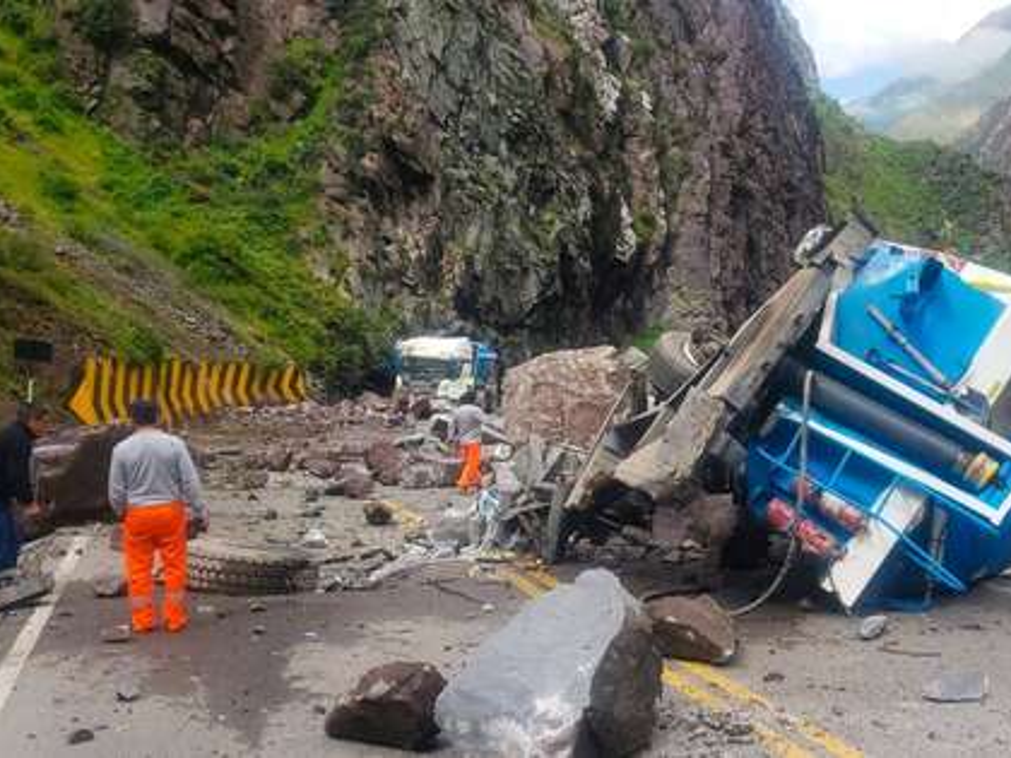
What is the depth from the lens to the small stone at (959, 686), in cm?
543.4
